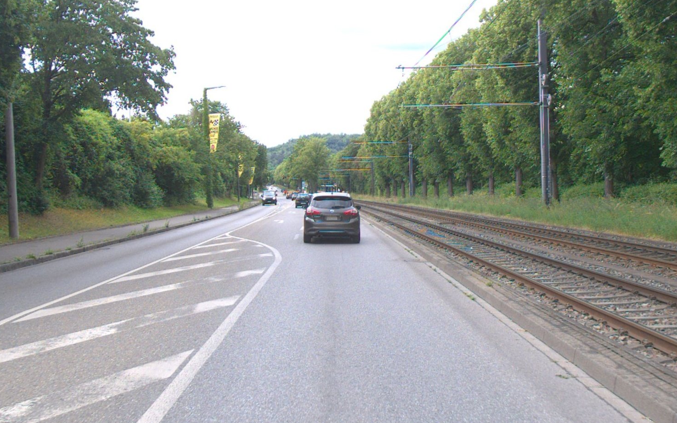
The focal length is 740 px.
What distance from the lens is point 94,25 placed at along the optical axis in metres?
32.0

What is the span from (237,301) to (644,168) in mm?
28519

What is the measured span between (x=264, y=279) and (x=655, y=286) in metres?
6.55

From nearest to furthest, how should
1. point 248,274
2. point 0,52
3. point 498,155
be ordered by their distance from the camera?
point 248,274, point 0,52, point 498,155

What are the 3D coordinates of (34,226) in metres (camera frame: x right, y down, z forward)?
(-11.56, 0.55, 28.40)

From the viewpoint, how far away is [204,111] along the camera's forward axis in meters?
70.8

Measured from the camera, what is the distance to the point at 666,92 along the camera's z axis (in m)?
28.0

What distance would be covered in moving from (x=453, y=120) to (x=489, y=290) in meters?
55.5

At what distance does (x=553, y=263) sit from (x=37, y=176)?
2268 centimetres

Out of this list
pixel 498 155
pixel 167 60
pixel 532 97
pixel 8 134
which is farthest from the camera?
pixel 498 155

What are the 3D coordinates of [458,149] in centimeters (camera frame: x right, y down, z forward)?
(1074, -530, 6600)

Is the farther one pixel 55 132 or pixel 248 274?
pixel 55 132

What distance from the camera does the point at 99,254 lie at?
20.9m

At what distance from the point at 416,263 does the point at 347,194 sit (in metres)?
6.93

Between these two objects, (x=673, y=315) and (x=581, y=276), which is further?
(x=581, y=276)

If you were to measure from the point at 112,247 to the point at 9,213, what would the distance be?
7.22 meters

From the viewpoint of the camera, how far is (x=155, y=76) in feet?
102

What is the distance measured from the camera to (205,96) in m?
69.9

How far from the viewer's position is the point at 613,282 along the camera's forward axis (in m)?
13.1

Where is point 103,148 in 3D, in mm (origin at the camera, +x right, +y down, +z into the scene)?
(-12651, -3221, 40082)

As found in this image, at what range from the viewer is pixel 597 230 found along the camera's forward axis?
26292 mm

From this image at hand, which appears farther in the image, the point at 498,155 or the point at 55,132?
the point at 498,155

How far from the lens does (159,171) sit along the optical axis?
55.5m
